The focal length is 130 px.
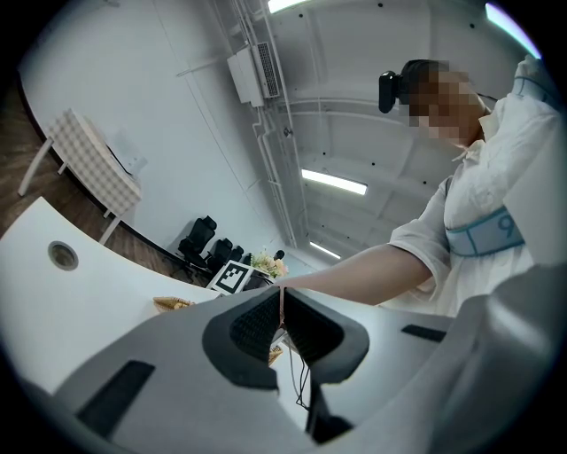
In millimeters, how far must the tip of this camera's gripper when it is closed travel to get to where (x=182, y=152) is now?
2483

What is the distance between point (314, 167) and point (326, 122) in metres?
1.151

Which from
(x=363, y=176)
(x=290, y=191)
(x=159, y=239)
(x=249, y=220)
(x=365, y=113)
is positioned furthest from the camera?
(x=290, y=191)

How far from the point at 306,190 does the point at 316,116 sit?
7.058 feet

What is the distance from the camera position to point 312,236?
5665mm

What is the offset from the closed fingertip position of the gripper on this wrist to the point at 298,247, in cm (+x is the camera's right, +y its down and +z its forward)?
(62.4, 101.1, 561.5)

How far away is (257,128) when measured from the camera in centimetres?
213.5

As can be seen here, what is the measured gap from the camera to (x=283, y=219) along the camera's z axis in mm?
4267

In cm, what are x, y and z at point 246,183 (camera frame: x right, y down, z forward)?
(-84.1, -92.2, 293.8)

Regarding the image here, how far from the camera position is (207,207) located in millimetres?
2408

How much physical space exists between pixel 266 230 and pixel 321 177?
2626 millimetres

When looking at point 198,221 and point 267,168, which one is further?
point 267,168

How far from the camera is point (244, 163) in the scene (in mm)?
2684

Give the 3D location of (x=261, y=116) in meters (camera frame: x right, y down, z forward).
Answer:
(-0.367, -1.807, 1.901)

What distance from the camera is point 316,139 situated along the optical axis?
2.469m

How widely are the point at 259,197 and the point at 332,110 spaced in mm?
2521

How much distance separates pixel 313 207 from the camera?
441.1 cm

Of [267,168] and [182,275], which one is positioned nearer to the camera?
[182,275]

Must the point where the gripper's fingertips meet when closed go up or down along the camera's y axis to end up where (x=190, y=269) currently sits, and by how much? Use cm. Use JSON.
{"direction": "down", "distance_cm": 89.1}

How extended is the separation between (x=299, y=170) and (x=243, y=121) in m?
1.491

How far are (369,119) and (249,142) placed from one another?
229.0 cm

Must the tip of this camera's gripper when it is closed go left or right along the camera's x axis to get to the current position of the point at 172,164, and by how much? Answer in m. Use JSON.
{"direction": "left", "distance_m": 1.704}

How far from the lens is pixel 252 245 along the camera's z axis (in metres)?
3.971

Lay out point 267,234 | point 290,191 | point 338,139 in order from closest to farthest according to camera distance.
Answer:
point 338,139
point 290,191
point 267,234

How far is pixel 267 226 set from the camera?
4.257 m

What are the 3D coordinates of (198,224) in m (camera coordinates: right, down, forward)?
(-1.520, 0.026, 2.150)

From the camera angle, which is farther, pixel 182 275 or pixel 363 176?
pixel 363 176
